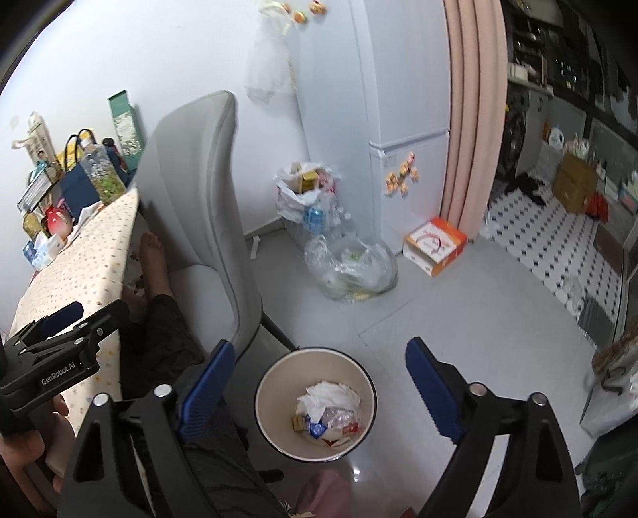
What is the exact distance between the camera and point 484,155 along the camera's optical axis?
73.9 cm

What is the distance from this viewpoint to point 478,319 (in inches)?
34.13

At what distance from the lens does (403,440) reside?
2.107 feet

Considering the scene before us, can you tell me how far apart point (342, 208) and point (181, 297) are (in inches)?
31.35

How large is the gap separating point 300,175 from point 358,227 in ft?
1.204

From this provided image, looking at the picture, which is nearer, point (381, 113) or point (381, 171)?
point (381, 113)

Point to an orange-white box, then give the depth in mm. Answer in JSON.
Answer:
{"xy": [435, 245], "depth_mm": 1031}

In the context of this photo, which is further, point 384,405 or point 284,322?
point 284,322

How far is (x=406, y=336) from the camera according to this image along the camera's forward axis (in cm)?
89.3

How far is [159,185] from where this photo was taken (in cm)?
54.7

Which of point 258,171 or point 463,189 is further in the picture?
point 258,171

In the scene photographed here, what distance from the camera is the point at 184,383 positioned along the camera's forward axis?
72 mm

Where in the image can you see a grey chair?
(199, 207)

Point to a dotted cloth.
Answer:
(88, 259)

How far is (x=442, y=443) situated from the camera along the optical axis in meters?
0.600

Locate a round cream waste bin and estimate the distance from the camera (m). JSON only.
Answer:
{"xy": [271, 399], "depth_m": 0.495}

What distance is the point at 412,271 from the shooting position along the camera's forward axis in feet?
3.576

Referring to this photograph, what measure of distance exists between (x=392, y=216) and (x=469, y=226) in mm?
444

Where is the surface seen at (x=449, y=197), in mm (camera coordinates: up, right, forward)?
(374, 651, 1054)

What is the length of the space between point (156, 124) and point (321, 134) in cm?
72.9

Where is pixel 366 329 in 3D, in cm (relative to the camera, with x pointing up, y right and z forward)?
(-22.4, 19.1, 94.6)
